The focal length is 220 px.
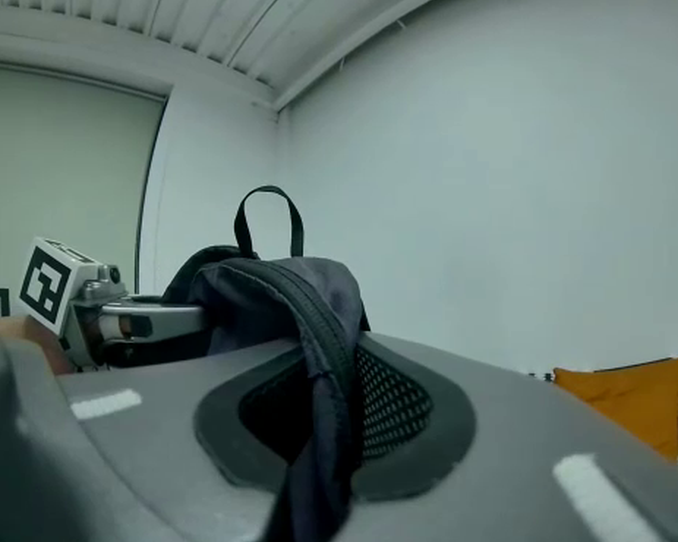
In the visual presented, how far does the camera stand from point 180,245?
4.352 ft

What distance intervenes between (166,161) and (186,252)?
66.8 cm

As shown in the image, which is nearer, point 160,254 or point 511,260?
point 511,260

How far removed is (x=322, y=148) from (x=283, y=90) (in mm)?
810

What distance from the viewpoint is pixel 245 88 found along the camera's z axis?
1477mm

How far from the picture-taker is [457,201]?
913 millimetres

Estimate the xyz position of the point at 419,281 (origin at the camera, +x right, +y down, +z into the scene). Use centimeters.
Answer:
(40.4, 6.3, 108.7)

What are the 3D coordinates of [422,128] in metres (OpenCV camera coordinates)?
(0.451, -0.752, 0.977)

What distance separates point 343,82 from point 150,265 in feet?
6.270

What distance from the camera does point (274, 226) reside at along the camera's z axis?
5.912ft

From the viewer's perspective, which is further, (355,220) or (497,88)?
(355,220)

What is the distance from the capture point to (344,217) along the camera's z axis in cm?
139.4

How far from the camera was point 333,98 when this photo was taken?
1408 millimetres

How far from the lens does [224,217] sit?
4.999 ft

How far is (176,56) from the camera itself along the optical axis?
102.3cm

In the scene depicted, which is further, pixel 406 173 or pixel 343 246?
pixel 343 246

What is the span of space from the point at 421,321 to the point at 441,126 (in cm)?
100.9

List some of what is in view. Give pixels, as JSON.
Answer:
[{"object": "bag", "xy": [265, 283]}]
